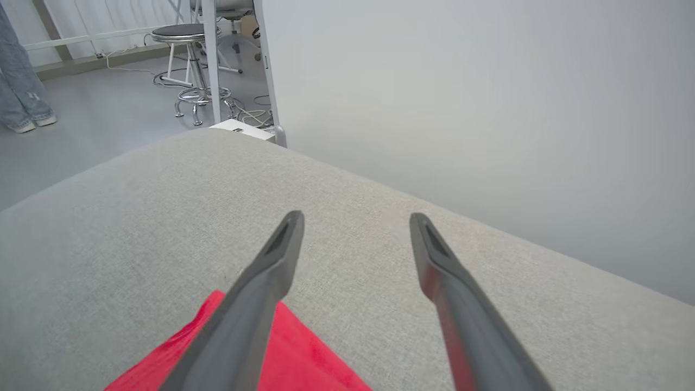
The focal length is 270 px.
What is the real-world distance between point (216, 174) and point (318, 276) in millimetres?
282

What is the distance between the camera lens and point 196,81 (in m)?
1.50

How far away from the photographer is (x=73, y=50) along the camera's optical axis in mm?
2201

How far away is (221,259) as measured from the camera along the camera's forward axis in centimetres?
32.3

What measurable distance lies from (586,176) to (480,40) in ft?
0.96

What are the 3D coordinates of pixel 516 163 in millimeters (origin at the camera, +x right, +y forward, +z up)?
(324, 503, 59)

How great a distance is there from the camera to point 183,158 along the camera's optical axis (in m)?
0.51

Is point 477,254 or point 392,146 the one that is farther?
point 392,146

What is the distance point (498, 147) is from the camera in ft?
1.67

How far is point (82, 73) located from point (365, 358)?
3.61 meters

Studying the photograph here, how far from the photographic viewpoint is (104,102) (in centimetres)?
193.1

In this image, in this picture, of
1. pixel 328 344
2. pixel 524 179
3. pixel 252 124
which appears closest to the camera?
pixel 328 344

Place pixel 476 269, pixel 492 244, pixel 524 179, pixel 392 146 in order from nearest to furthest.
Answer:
pixel 476 269
pixel 492 244
pixel 524 179
pixel 392 146

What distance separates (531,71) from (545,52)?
32 mm

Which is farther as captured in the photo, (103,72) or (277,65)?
(103,72)

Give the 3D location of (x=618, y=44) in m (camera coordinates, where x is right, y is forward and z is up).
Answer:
(0.369, 0.339, 0.204)

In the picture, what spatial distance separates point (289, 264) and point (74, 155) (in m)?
1.96

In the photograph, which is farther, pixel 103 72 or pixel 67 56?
pixel 103 72

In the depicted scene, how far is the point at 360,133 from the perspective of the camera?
2.310 feet

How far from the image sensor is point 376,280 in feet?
1.00

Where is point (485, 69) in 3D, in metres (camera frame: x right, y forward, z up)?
(0.240, 0.455, 0.217)

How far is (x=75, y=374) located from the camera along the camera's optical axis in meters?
0.23

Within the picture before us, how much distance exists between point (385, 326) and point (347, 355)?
4.7 centimetres
